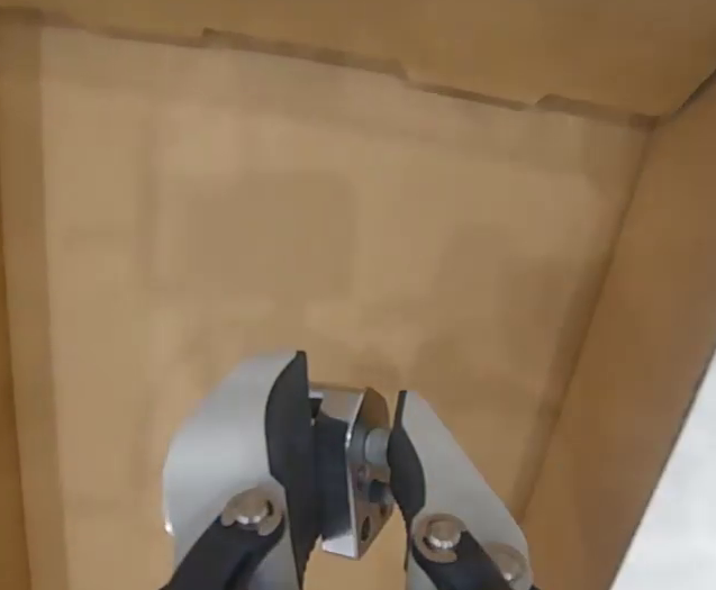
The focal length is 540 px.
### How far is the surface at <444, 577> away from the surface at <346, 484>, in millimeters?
43 millimeters

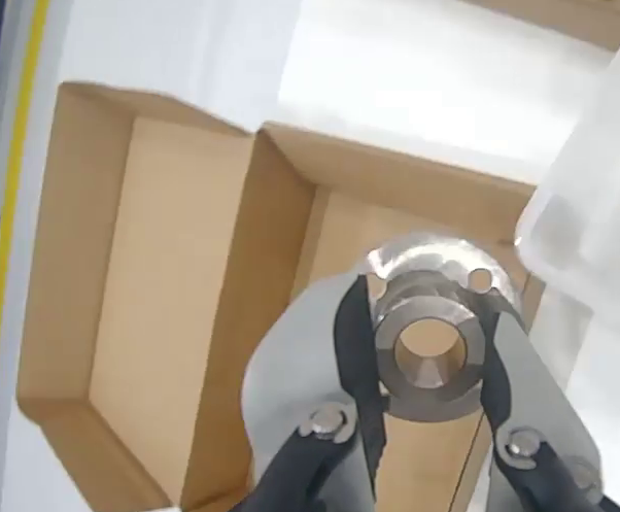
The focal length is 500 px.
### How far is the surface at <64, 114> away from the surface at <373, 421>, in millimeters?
466 millimeters

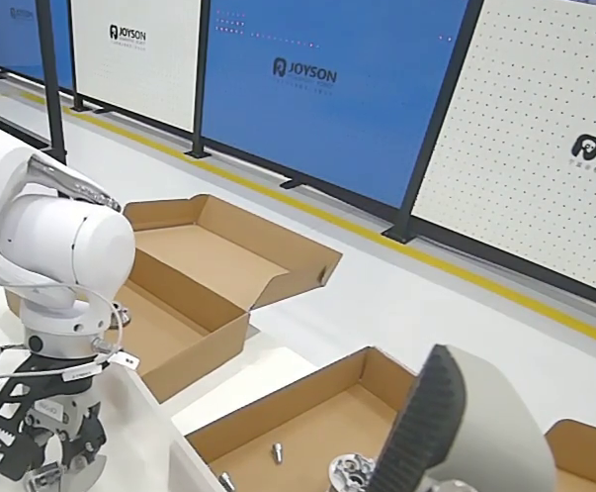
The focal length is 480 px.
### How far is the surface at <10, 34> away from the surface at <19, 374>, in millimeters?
3905 millimeters

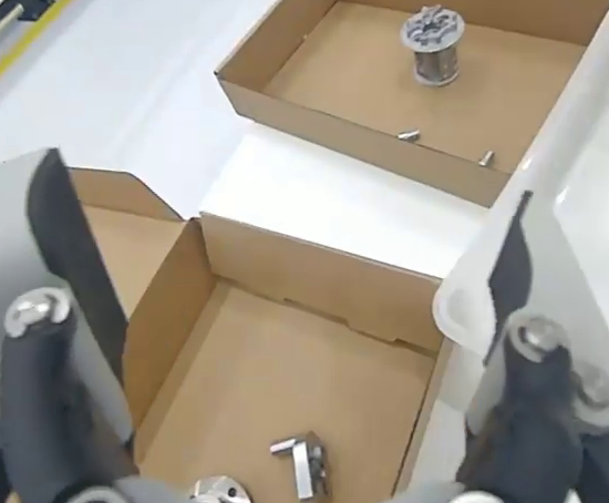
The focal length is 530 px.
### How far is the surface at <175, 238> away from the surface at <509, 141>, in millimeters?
293 millimeters

